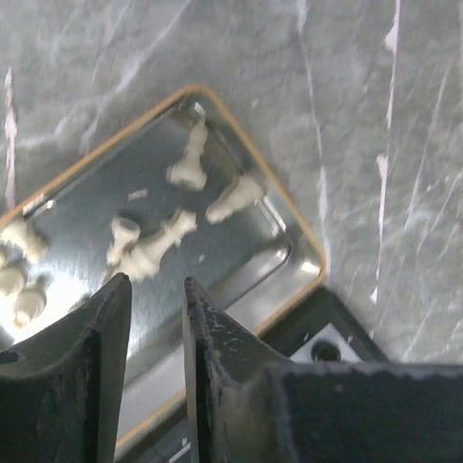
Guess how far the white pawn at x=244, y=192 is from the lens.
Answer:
about 23.0 cm
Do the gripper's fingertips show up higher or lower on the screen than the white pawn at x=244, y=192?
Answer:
lower
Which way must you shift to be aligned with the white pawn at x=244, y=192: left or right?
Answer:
right
